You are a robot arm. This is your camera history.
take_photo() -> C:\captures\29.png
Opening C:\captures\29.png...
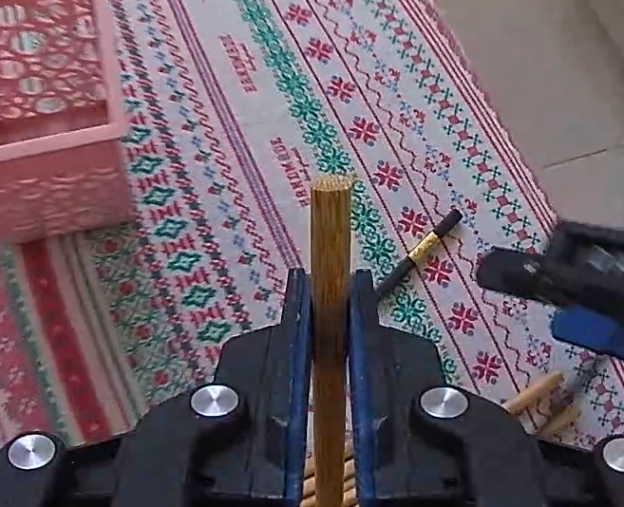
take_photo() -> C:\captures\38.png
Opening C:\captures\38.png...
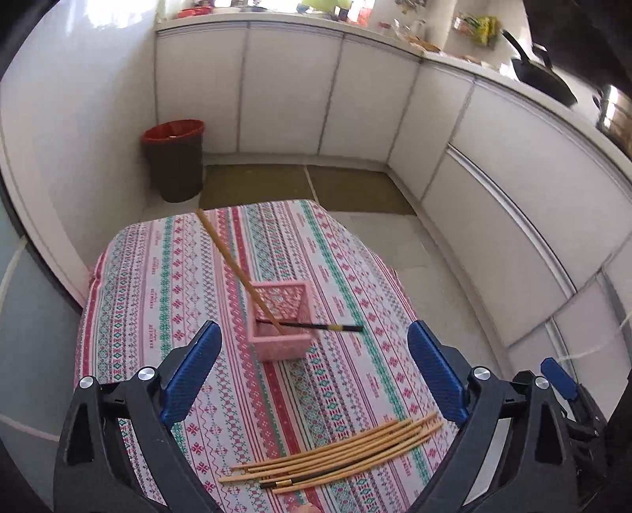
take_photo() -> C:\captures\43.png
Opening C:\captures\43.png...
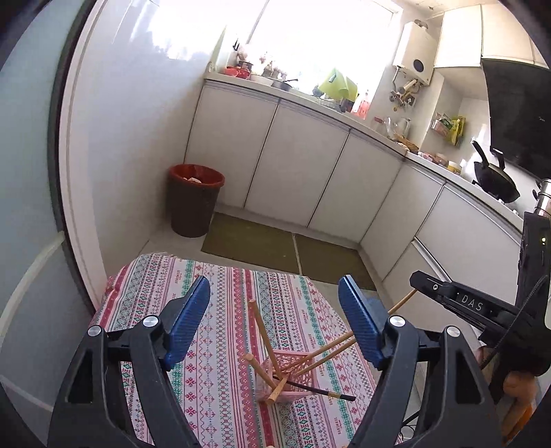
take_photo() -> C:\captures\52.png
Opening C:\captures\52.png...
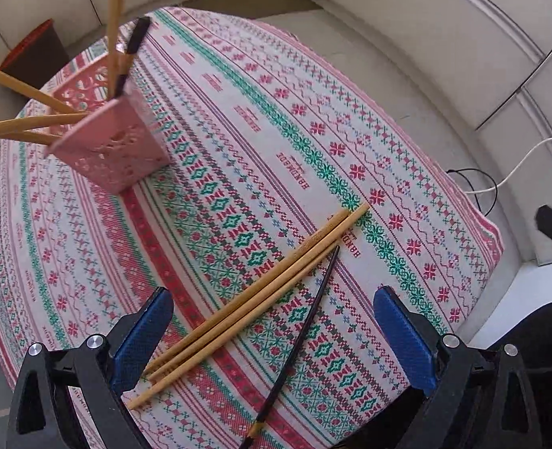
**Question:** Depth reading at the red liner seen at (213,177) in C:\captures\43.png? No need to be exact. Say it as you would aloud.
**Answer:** One hundred two centimetres.

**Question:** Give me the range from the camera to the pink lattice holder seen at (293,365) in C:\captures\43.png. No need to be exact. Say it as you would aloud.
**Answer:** Twenty-eight centimetres.

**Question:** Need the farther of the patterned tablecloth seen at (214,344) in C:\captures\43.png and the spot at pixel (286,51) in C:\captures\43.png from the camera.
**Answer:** The spot at pixel (286,51) in C:\captures\43.png.

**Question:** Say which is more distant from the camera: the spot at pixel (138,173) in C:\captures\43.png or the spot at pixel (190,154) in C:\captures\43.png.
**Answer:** The spot at pixel (190,154) in C:\captures\43.png.

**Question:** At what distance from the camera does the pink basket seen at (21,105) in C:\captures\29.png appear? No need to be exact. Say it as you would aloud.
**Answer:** Twenty-five centimetres.

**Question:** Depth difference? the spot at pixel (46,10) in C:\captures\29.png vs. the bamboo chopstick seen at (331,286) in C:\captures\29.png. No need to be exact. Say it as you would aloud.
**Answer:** Nine centimetres.

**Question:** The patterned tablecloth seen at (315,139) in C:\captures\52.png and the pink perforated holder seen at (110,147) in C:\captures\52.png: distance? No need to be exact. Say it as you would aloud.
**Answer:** Eighteen centimetres.

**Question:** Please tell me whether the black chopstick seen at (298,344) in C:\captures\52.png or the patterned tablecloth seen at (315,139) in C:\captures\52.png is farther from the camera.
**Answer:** The patterned tablecloth.

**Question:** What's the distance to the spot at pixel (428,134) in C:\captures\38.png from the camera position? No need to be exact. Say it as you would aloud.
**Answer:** Ninety centimetres.

